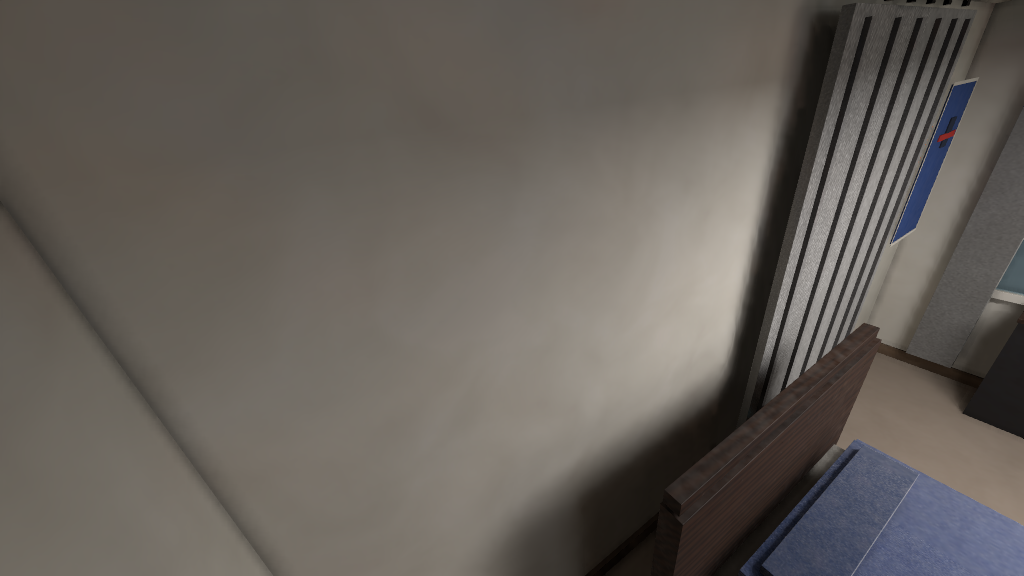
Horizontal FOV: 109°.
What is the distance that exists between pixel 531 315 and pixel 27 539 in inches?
37.57

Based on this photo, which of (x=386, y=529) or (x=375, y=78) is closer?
(x=375, y=78)

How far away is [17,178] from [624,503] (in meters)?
2.340

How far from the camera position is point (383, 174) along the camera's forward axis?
2.520 feet

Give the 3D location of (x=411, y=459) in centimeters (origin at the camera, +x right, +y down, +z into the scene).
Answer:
(-29.3, 50.0, 107.2)

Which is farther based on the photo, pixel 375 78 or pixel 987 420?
pixel 987 420

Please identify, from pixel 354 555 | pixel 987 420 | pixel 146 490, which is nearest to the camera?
pixel 146 490

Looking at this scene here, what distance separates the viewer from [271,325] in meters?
0.752

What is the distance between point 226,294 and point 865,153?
8.150 feet

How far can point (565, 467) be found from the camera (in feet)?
5.022

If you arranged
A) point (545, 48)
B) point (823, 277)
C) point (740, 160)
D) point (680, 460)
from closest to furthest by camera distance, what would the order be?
point (545, 48), point (740, 160), point (823, 277), point (680, 460)

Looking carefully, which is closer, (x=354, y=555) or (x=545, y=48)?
(x=545, y=48)

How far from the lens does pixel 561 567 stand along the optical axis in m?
1.825

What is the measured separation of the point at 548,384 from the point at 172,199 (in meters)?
1.083

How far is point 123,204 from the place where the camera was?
580 millimetres

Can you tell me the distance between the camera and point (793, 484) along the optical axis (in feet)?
5.818

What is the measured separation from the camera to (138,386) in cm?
66.9

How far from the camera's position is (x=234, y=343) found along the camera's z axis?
72.8 centimetres

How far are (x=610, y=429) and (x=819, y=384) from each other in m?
0.839

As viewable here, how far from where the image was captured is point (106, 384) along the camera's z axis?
1.942 feet

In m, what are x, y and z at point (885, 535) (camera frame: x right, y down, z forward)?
(1.523, 1.009, 1.499)

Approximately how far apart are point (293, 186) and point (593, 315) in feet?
3.160

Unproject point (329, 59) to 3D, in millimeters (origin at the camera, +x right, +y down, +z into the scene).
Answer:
(-325, -407, 655)
